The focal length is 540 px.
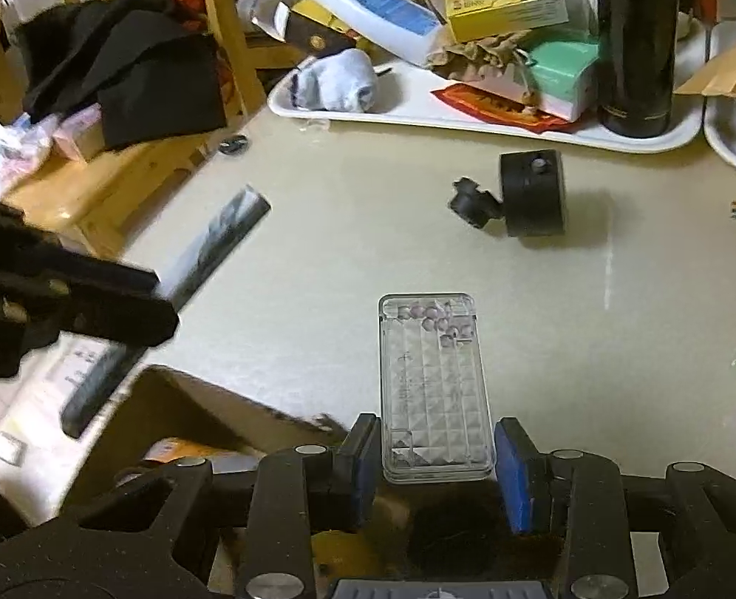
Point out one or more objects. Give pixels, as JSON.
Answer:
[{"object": "clear case", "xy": [434, 384]}]

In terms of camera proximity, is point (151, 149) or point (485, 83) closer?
point (485, 83)

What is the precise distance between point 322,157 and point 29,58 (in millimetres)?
621

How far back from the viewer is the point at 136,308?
174mm

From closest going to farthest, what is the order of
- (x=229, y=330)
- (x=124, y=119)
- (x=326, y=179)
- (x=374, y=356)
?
(x=374, y=356) → (x=229, y=330) → (x=326, y=179) → (x=124, y=119)

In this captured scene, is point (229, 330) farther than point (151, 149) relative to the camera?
No

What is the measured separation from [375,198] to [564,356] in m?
0.207

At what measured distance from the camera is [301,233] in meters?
0.438

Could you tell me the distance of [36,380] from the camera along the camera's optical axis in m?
0.418

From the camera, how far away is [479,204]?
364mm

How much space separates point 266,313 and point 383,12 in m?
0.345

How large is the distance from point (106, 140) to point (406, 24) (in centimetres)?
44.3

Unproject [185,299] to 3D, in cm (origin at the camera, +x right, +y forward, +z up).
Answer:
(-6.6, 19.3, 0.0)

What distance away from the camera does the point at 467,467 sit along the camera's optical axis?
0.140 meters

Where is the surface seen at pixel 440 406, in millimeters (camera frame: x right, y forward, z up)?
(20, 153, -30)

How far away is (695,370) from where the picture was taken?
0.272m

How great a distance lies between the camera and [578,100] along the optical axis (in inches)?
15.85

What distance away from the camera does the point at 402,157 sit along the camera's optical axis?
0.467m
